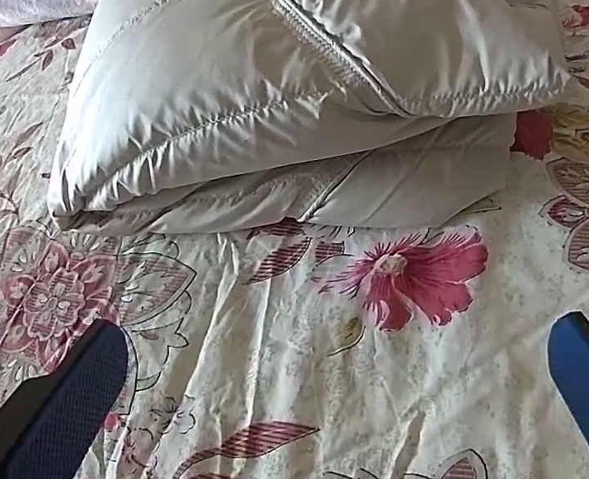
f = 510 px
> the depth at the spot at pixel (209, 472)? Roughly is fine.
215 mm.
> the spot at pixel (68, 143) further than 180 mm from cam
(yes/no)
Yes.
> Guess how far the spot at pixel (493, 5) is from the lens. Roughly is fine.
200 mm.
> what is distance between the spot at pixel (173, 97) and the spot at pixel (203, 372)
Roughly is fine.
132 mm.
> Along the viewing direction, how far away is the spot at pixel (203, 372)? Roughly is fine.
245 mm.
